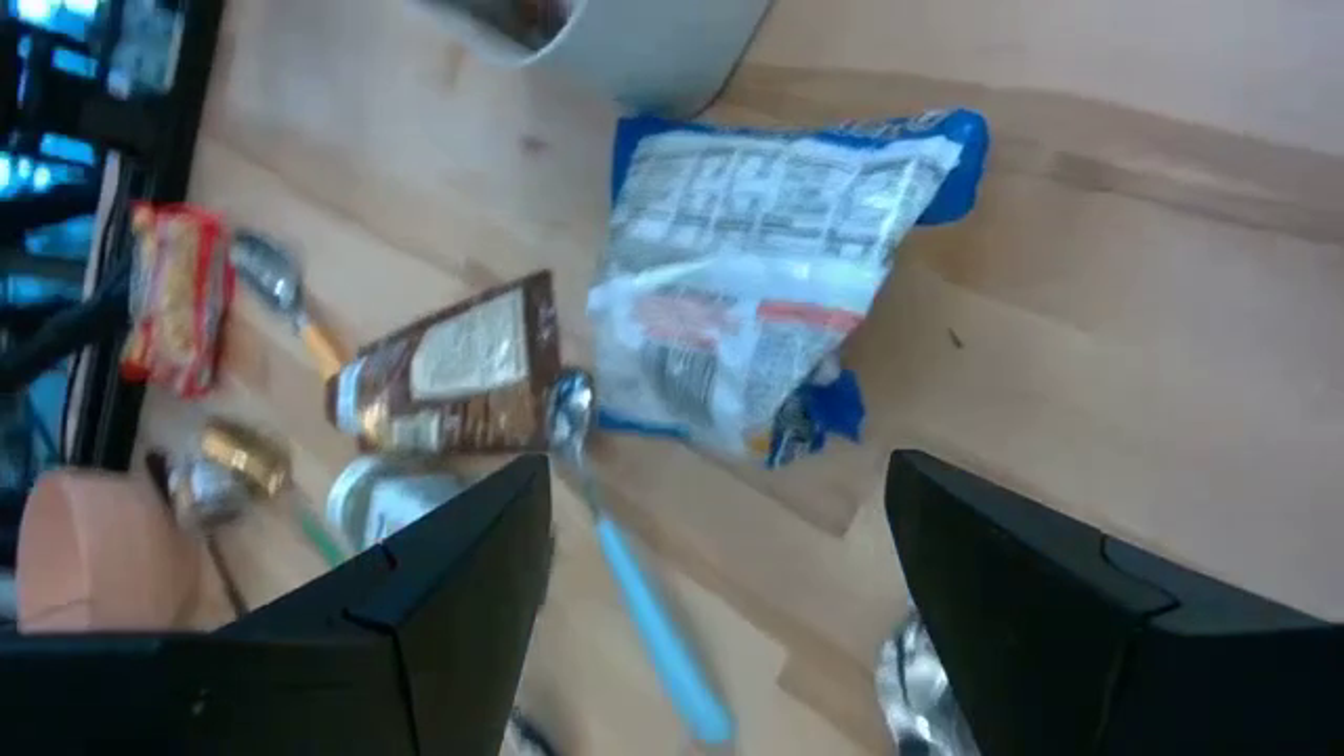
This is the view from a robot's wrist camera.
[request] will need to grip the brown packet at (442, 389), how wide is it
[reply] 2.7 inches.
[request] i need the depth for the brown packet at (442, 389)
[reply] 12.5 inches.
